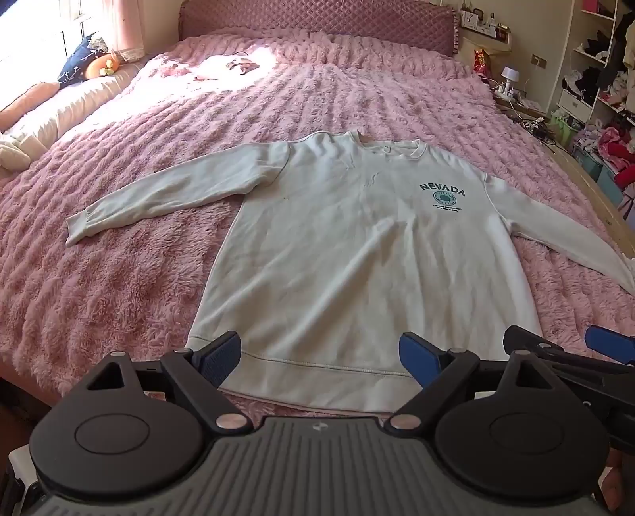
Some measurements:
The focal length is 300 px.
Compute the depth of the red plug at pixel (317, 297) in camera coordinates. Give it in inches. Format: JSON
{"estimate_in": null}
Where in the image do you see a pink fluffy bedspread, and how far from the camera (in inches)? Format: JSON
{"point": [119, 278], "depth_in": 14.2}
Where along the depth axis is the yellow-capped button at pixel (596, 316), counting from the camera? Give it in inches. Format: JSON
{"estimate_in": null}
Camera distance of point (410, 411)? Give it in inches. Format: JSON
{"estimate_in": 2.6}
